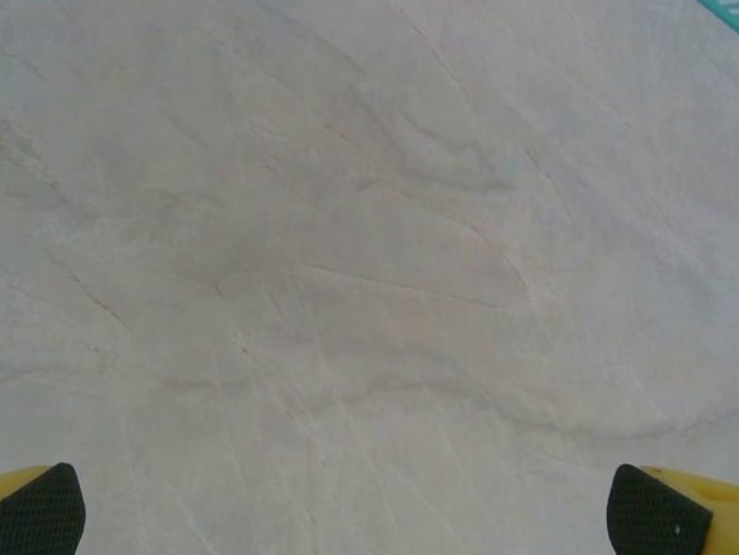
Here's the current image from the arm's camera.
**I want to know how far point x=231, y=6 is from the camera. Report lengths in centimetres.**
26.3 centimetres from the camera.

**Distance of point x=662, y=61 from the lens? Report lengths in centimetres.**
37.6 centimetres.

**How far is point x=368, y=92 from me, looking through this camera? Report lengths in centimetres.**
That's 27.9 centimetres.

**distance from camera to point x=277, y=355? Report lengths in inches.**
The camera is 8.9 inches from point x=277, y=355.

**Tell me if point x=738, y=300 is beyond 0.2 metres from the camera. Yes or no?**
yes

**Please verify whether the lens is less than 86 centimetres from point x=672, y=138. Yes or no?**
yes

